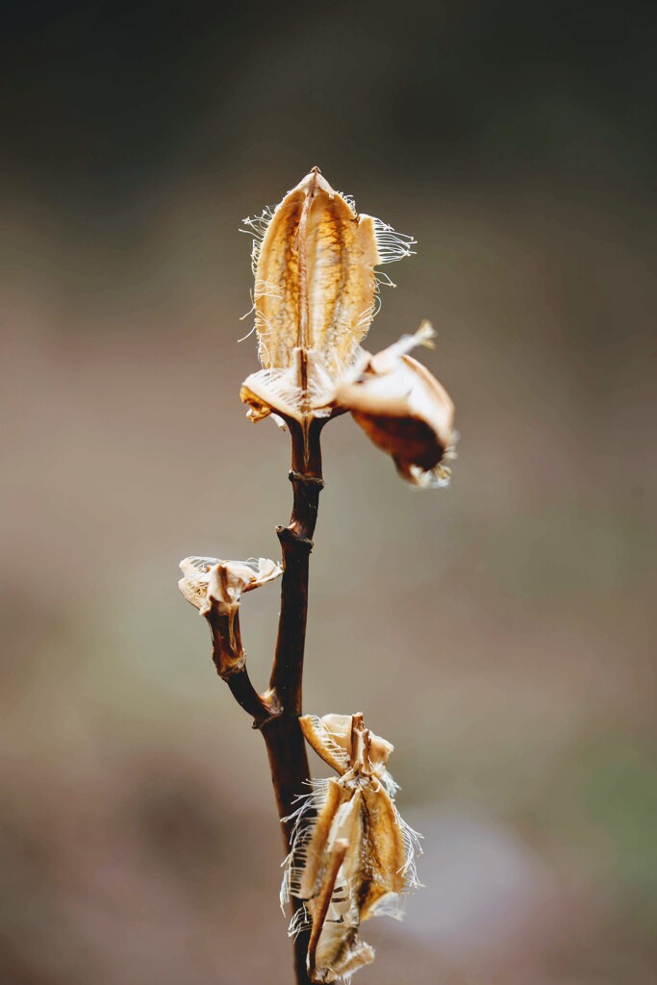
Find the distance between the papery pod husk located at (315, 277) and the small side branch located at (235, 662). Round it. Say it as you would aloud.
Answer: five centimetres
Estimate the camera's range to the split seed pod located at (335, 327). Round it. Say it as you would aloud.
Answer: fifteen centimetres
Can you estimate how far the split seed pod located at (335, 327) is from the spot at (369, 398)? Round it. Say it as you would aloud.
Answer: three centimetres
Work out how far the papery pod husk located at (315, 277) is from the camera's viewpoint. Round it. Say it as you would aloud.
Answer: fifteen centimetres
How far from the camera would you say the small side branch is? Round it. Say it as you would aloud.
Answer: fifteen centimetres
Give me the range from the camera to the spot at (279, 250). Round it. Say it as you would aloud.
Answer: fifteen centimetres
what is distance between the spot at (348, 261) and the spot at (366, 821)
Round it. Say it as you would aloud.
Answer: eight centimetres
